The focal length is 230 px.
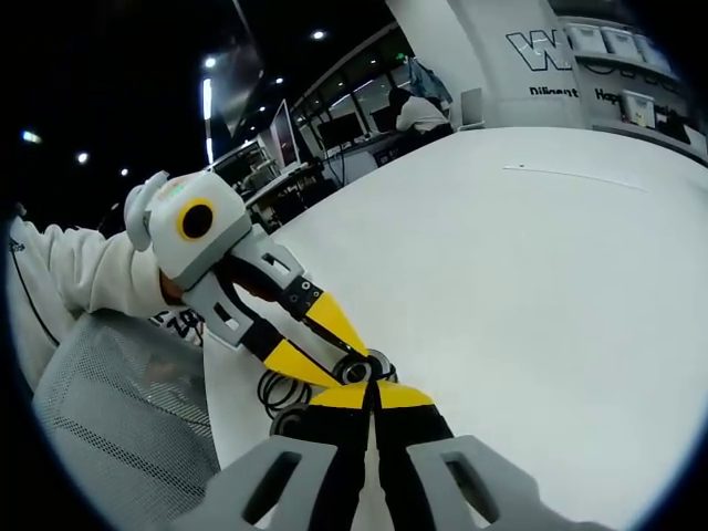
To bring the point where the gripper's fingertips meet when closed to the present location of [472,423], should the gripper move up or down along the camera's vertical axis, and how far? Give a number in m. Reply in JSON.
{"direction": "down", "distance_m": 0.021}

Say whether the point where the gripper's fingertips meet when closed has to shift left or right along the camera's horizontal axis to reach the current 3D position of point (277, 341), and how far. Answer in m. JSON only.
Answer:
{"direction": "left", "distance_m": 0.056}

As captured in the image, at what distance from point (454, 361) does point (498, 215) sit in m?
0.20

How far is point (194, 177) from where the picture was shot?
0.374 feet

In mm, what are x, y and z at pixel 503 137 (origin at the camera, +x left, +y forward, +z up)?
(-448, 557, 427)

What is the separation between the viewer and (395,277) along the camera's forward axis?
0.23 metres

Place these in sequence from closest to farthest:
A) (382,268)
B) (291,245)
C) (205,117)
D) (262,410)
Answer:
1. (262,410)
2. (382,268)
3. (291,245)
4. (205,117)

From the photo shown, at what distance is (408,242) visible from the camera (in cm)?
27.4

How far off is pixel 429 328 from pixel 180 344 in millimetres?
342

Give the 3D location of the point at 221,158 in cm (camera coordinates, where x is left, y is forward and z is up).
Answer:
(279.2, 363.9, 224.3)

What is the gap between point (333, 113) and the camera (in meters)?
3.60

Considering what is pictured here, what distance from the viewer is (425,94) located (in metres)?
1.73

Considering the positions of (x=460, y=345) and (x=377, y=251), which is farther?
(x=377, y=251)

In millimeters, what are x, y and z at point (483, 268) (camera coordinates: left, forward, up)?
(-107, 189, 3)

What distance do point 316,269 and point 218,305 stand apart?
7.10 inches

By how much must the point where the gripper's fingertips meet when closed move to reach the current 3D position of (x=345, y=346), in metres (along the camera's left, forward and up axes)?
(0.015, 0.019, 0.014)

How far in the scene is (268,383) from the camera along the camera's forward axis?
0.18 m

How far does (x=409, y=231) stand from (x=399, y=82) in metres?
3.51

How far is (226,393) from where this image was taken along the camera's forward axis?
0.615ft

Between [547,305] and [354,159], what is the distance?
7.091 feet

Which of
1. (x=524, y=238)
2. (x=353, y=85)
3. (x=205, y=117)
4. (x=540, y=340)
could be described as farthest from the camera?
(x=353, y=85)

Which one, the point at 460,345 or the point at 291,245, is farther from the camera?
the point at 291,245

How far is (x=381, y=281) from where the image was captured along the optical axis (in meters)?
0.24

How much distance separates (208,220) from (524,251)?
257mm

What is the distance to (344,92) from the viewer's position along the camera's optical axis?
318.8 centimetres

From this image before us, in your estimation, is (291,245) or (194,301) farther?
(291,245)

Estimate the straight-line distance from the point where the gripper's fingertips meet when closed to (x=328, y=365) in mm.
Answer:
61
